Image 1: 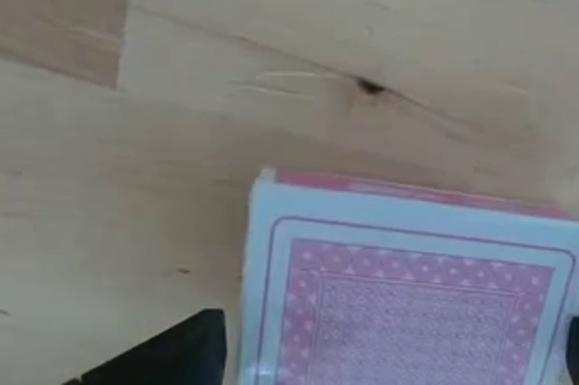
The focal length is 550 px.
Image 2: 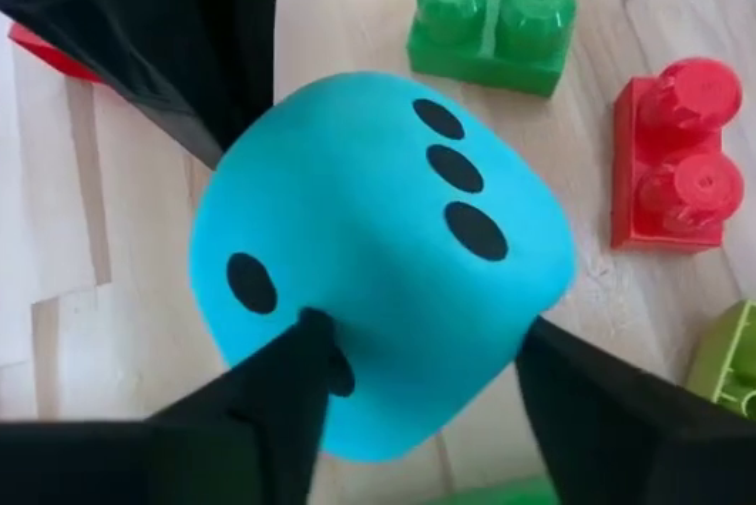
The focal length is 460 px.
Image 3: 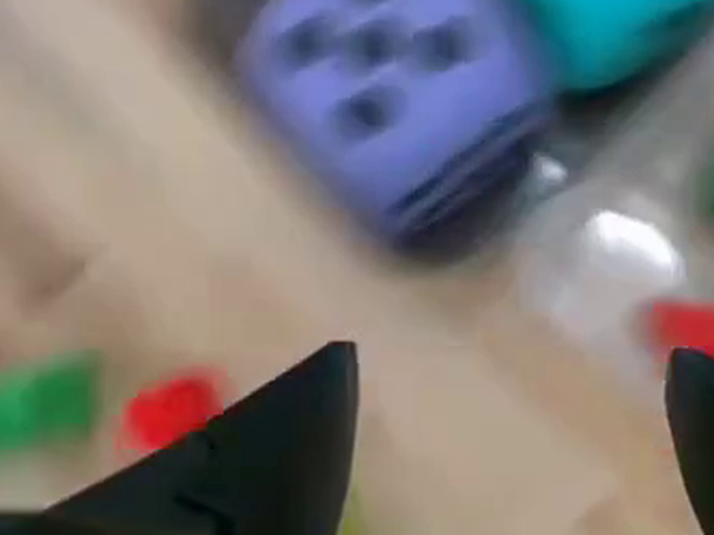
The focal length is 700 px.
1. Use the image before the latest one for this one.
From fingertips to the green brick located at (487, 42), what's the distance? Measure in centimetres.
~12.9 cm
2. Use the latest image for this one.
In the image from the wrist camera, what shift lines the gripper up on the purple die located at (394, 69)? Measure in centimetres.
left 2.8 cm and up 3.3 cm
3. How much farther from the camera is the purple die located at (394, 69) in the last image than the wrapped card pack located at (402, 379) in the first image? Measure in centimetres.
11.1 cm
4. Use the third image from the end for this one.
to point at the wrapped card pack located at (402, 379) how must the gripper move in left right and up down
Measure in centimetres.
right 0.0 cm and down 0.9 cm
